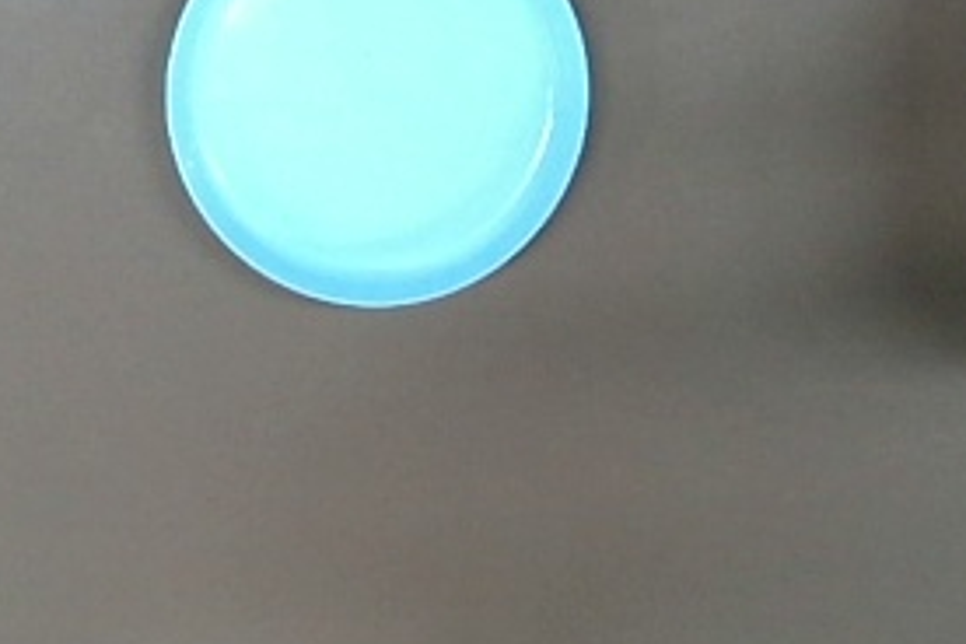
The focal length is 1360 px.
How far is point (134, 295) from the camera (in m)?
0.635
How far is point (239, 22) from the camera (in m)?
0.603
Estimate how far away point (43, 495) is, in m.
0.654
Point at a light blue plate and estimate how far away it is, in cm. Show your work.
Position in the image: (379, 50)
Endpoints: (166, 94), (586, 94)
Apparent size = 586 − 166 = 420 px
Actual size ≈ 18.6 cm
Distance = focal length × actual size / apparent size = 1360 × 18.6 / 420 = 60.2 cm
